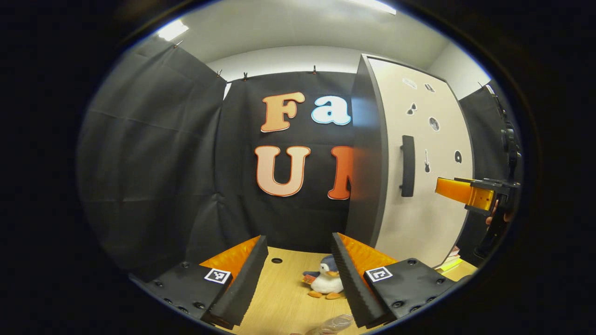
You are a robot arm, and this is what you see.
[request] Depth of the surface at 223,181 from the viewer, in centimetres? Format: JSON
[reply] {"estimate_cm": 77.8}
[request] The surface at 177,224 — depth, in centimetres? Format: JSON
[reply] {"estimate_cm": 50.9}
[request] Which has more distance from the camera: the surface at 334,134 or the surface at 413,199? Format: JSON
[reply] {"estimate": "surface at 334,134"}
